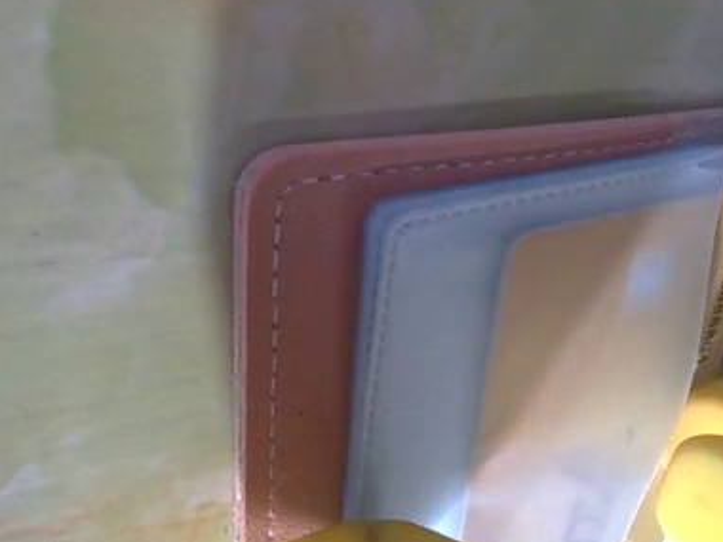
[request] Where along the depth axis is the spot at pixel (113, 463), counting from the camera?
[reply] 7.6 centimeters
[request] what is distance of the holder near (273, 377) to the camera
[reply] 7.8 centimeters
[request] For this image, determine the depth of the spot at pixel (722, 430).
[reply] 11.6 centimeters
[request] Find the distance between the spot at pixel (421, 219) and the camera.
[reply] 7.6 centimeters
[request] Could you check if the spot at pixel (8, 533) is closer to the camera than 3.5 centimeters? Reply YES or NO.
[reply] NO
